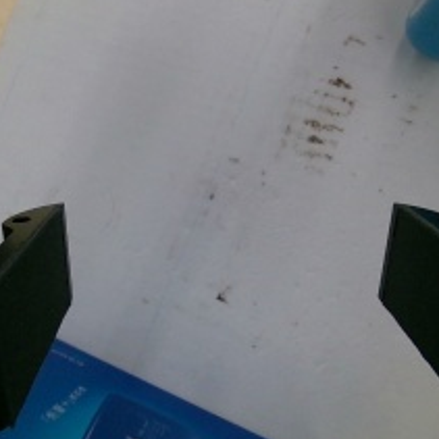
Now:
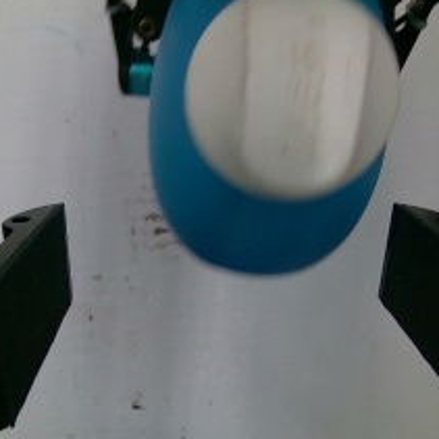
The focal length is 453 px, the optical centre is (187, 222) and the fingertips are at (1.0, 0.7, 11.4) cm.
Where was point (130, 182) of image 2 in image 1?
[303, 83]
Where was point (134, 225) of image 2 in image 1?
[291, 125]
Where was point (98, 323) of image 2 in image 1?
[217, 204]
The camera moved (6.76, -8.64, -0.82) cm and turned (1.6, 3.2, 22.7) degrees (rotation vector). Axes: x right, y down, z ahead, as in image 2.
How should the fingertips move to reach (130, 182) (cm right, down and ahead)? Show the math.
In image 1: (303, 83)
Lens distortion: small
With the camera's turn undone = (303, 83) rotated by (-1.6, -3.2, -22.7) degrees = (217, 69)
Parallax in y = 69 − 182 = -113 px
Pixels from centre = 69 − 222 = -153 px
Depth = (focal length × move down − pixels from centre × move ahead) ÷ parallax = (453 × (-8.64) − (-153) × (-0.82)) ÷ (-113) = (-3913.92 − 125.46) ÷ (-113) = -4039.38 ÷ (-113) = 35.7 cm
Right of the camera = (x − centre x) × depth ÷ focal length = (130 − 187) × 35.7 ÷ 453 = -4.5 cm
Down from the camera = (y − centre y) × depth ÷ focal length = (182 − 222) × 35.7 ÷ 453 = -3.2 cm
From the fingertips = (right, down, depth) − fingertips = (-4.5, -3.2, 35.7) − (1.0, 0.7, 11.4) = (-5.5, -3.9, 24.3) cm
Between the fingers? no
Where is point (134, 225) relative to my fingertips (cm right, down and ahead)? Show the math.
In image 1: (291, 125)
Lens distortion: small
With the camera's turn undone = (291, 125) rotated by (-1.6, -3.2, -22.7) degrees = (223, 111)
Parallax in y = 111 − 225 = -114 px
Pixels from centre = 111 − 222 = -111 px
Depth = (focal length × move down − pixels from centre × move ahead) ÷ parallax = (453 × (-8.64) − (-111) × (-0.82)) ÷ (-114) = (-3913.92 − 91.02) ÷ (-114) = -4004.94 ÷ (-114) = 35.1 cm
Right of the camera = (x − centre x) × depth ÷ focal length = (134 − 187) × 35.1 ÷ 453 = -4.1 cm
Down from the camera = (y − centre y) × depth ÷ focal length = (225 − 222) × 35.1 ÷ 453 = 0.2 cm
From the fingertips = (right, down, depth) − fingertips = (-4.1, 0.2, 35.1) − (1.0, 0.7, 11.4) = (-5.1, -0.5, 23.7) cm
Between the fingers? no
